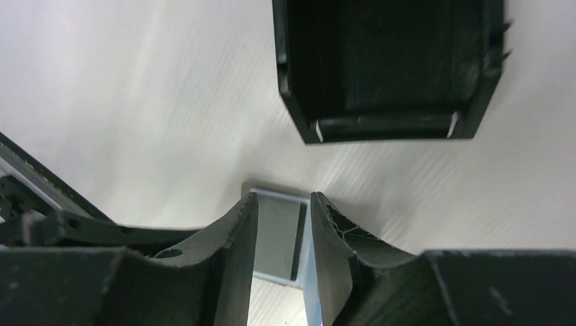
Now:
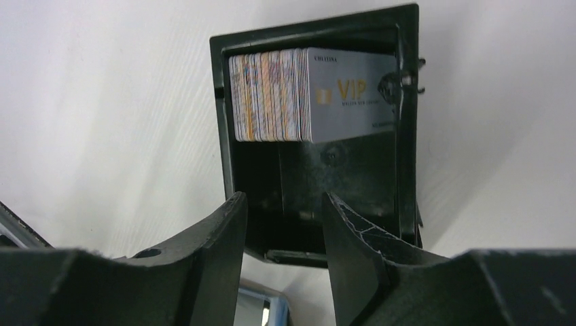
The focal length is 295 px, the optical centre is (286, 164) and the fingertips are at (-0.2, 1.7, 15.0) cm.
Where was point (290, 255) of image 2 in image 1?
[338, 126]
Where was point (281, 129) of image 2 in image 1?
out of view
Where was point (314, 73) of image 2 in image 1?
out of view
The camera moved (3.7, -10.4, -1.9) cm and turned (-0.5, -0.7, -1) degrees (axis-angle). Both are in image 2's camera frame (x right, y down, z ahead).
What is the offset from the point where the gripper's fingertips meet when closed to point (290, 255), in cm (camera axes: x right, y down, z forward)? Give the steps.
Same point in image 1: (338, 126)
Lens distortion: small
Corrected for the turn = (338, 126) rotated by (0.5, 0.7, 1) degrees = (342, 124)
Shift in y = 124 − 255 = -131 px
Pixels from centre = 124 − 164 = -40 px
Depth = (focal length × move down − pixels from centre × move ahead) ÷ shift = (295 × (-10.4) − (-40) × (-1.9)) ÷ (-131) = (-3068 − 76) ÷ (-131) = -3144 ÷ (-131) = 24.0 cm
Right of the camera = (x − centre x) × depth ÷ focal length = (290 − 286) × 24.0 ÷ 295 = 0.3 cm
Down from the camera = (y − centre y) × depth ÷ focal length = (255 − 164) × 24.0 ÷ 295 = 7.4 cm
Offset = (right, down, depth) − fingertips = (0.3, 7.4, 24.0) − (-0.2, 1.7, 15.0) = (0.5, 5.7, 9.0) cm
Between the fingers? no
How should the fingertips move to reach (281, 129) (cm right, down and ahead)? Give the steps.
Same point in image 1: out of view, so can't triangulate
Estimated depth ≈ 17.4 cm
Right of the camera = (x − centre x) × depth ÷ focal length = (281 − 286) × 17.4 ÷ 295 = -0.3 cm
Down from the camera = (y − centre y) × depth ÷ focal length = (129 − 164) × 17.4 ÷ 295 = -2.1 cm
Offset = (right, down, depth) − fingertips = (-0.3, -2.1, 17.4) − (-0.2, 1.7, 15.0) = (-0.1, -3.8, 2.4) cm
Between the fingers? no
